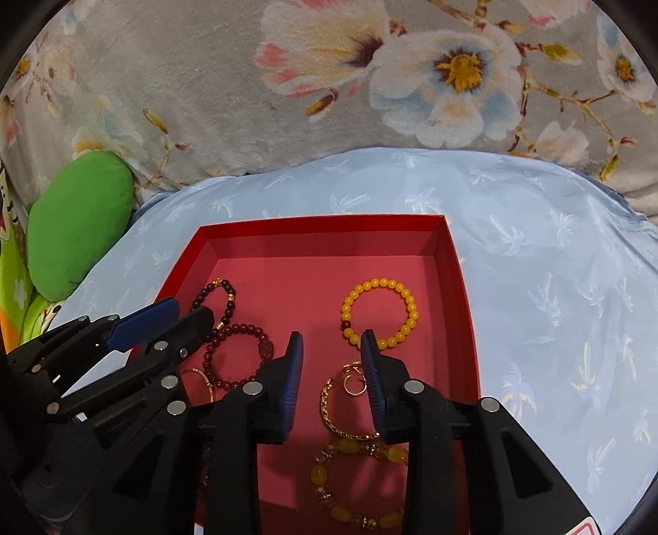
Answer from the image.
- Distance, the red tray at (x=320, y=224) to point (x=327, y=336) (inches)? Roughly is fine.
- Approximately 4 inches
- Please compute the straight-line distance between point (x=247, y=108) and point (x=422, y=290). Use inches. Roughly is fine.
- Approximately 13 inches
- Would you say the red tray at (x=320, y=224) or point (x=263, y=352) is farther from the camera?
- The red tray at (x=320, y=224)
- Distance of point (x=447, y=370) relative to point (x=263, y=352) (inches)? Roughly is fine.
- Approximately 5 inches
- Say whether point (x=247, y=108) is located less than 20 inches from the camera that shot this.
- Yes
